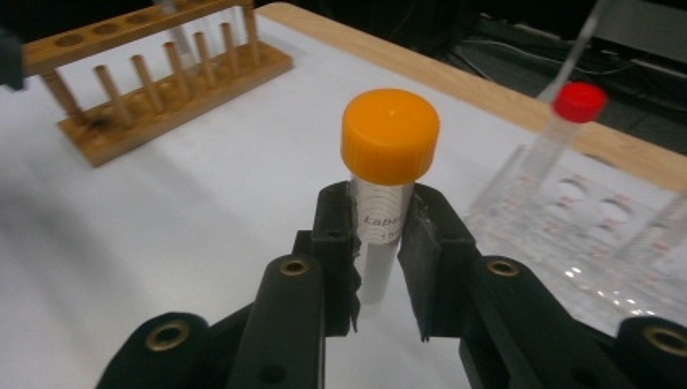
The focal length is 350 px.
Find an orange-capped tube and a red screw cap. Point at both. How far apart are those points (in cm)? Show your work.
Orange-capped tube: pixel (389, 132), depth ≈ 5.9 cm
Red screw cap: pixel (580, 101), depth ≈ 17.1 cm
Offset in the image plane ≈ 11.4 cm
Depth offset = 17.1 − 5.9 = 11.2 cm
Distance = √(offset in the image plane² + depth offset²) = √(11.4² + 11.2²) = 16.0 cm
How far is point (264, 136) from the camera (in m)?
0.34
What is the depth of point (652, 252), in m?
0.18
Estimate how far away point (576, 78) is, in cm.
157.4
